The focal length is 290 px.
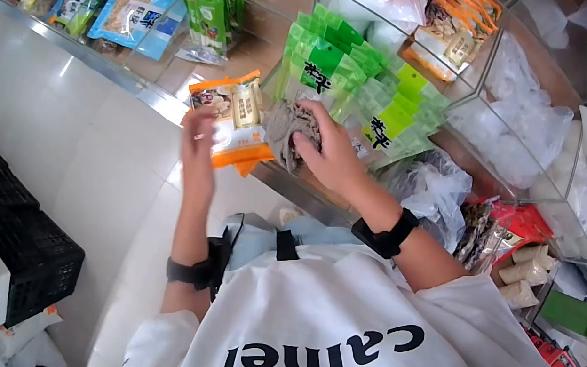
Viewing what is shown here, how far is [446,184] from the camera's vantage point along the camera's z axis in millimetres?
526

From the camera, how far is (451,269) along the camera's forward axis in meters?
0.32

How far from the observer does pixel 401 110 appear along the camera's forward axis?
0.45 meters

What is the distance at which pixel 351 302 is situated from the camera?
24.5 centimetres

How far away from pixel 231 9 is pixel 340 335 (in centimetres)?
64.3

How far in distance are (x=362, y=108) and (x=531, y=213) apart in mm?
480

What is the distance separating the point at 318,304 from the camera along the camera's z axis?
0.25 m

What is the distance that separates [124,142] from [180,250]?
1.02m

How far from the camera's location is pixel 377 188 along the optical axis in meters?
0.34

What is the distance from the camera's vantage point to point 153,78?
64.5 centimetres

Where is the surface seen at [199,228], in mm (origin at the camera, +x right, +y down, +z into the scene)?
(-113, 54, 335)

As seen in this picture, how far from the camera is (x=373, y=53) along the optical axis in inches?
16.85

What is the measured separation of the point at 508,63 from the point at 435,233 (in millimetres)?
419

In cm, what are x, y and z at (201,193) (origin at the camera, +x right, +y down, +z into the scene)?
(-10.7, 1.2, 32.7)

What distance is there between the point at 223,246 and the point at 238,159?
0.14 metres

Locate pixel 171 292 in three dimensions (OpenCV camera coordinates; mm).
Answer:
(-152, 134, 320)

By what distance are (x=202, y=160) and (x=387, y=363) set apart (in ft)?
0.92

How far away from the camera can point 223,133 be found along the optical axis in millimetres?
453
